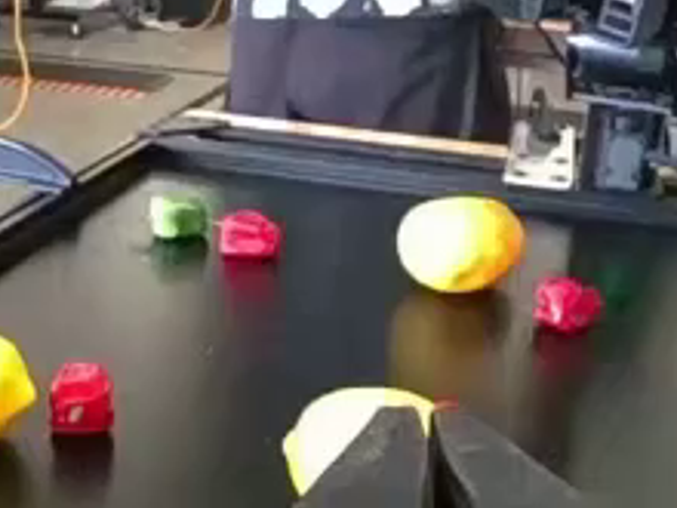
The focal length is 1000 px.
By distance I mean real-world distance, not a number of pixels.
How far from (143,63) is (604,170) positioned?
4292 mm

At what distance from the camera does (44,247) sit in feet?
2.058

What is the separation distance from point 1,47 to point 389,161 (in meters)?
4.614

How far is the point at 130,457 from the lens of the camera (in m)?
0.413

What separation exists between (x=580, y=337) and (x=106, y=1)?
4.880 m

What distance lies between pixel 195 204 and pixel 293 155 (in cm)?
16.4

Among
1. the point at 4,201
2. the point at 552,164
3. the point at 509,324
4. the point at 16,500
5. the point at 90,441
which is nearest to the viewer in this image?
the point at 16,500

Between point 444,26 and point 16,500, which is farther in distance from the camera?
point 444,26

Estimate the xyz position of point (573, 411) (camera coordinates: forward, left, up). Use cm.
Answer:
(46.8, -11.1, -7.4)

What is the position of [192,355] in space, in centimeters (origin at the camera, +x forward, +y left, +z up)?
(50.0, 7.3, -5.1)

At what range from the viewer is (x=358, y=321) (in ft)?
1.804

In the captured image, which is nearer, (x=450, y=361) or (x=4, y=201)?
(x=450, y=361)

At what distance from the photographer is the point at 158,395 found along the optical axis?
461mm

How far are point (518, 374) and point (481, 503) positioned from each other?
42.9 centimetres

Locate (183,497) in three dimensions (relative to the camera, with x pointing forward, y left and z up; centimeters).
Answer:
(38.9, 6.1, -9.6)

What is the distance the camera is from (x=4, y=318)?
52.9cm

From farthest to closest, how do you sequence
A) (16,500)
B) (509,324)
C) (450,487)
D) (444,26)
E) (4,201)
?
(444,26)
(4,201)
(509,324)
(16,500)
(450,487)

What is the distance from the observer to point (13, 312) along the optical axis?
0.537 m

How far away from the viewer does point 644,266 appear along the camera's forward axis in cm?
65.0

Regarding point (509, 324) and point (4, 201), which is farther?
point (4, 201)

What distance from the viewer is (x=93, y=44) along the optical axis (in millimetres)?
5047

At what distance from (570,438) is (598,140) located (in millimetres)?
347

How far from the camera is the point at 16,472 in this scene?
39.7cm
